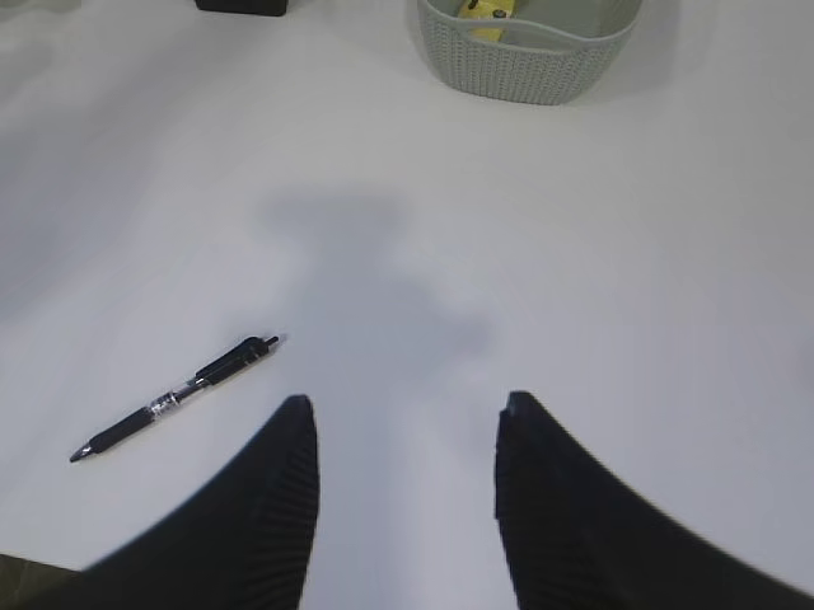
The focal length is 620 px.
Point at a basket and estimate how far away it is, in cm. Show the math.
Pixel: (557, 45)
Edges: (427, 52), (617, 52)
Span in pixels = 617 - 427 = 190 px
Actual span ≈ 13.2 cm
Depth = focal length * actual span / span in pixels = 620 * 13.2 / 190 = 43.1 cm
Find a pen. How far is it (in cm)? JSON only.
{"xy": [256, 348], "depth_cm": 41.7}
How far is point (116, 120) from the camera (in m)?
0.489
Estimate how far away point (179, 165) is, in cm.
47.5
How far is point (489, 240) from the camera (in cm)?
44.8
